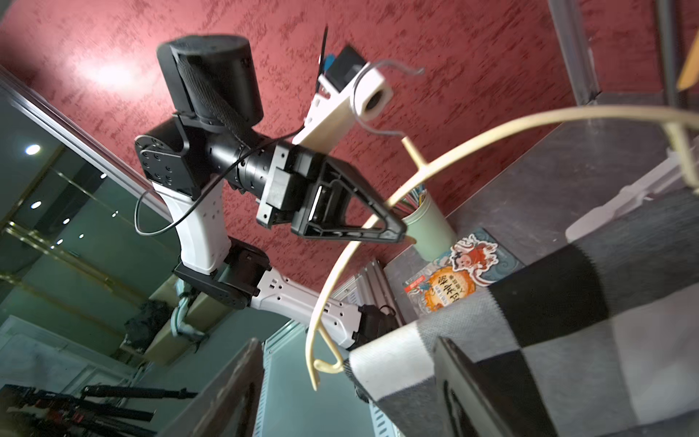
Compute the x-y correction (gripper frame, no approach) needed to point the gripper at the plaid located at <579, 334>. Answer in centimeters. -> right by 16.5 centimeters / down by 6.1 centimeters
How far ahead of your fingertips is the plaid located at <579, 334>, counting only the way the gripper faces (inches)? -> 2.3 inches
